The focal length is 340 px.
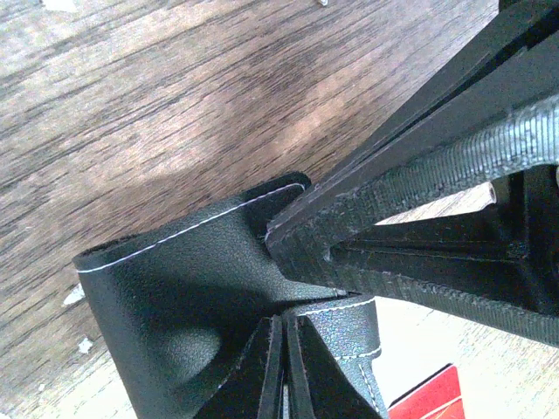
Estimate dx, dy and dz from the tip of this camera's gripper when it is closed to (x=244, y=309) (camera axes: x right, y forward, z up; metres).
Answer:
(-0.011, -0.004, 0.009)

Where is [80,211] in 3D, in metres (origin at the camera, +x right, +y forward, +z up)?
(-0.055, 0.092, 0.000)

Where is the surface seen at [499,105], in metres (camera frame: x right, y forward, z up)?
(0.034, 0.053, 0.017)

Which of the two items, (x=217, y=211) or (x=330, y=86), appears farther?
(x=330, y=86)

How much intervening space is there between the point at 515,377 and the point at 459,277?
149 mm

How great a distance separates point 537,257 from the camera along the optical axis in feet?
0.250

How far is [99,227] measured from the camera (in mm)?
95

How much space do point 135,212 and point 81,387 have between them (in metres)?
0.053

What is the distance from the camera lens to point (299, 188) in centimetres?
10.0

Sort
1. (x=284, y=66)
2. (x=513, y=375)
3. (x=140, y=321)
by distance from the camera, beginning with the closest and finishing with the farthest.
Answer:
1. (x=140, y=321)
2. (x=284, y=66)
3. (x=513, y=375)

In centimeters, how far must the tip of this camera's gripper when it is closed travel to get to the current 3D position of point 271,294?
1.3

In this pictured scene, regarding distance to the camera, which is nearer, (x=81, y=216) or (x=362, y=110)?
(x=81, y=216)

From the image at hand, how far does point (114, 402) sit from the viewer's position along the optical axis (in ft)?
0.336

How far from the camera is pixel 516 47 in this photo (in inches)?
2.56

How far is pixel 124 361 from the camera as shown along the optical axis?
8.3cm

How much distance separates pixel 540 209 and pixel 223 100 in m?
0.085

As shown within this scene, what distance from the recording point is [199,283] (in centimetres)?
8.6

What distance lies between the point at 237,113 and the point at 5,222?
6.8cm

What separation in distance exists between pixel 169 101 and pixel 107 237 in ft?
0.139

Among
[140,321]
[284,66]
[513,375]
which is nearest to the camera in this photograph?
[140,321]

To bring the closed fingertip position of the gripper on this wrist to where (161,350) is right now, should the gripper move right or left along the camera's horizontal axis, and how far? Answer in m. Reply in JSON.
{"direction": "left", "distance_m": 0.031}

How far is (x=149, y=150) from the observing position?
97 millimetres

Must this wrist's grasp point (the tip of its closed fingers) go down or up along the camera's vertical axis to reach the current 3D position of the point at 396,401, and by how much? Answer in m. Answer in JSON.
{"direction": "down", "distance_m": 0.048}

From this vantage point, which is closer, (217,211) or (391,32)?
(217,211)

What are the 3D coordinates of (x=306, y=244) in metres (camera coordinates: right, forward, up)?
(0.006, 0.082, -0.008)

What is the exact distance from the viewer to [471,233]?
3.62 inches

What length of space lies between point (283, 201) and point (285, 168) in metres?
0.020
